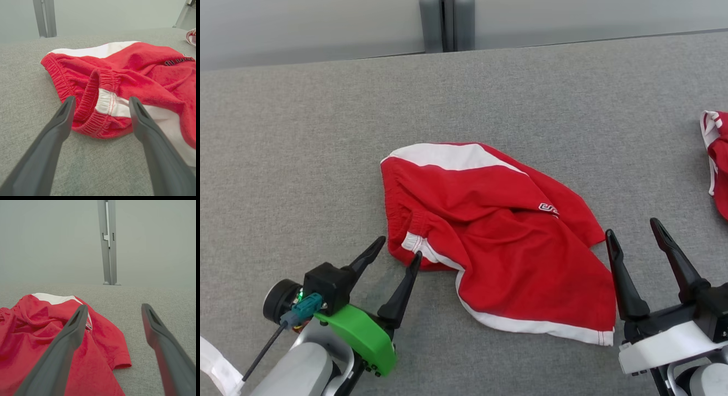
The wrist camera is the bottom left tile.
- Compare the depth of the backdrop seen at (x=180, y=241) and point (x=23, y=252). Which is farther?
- Point (x=23, y=252)
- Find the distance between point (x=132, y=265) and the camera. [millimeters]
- 703 millimeters
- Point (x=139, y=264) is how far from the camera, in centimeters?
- 68.9 centimeters
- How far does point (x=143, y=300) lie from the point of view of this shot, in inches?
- 13.7 inches
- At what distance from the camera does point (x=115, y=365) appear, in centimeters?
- 18.8 centimeters
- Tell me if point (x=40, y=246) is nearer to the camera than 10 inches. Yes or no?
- No
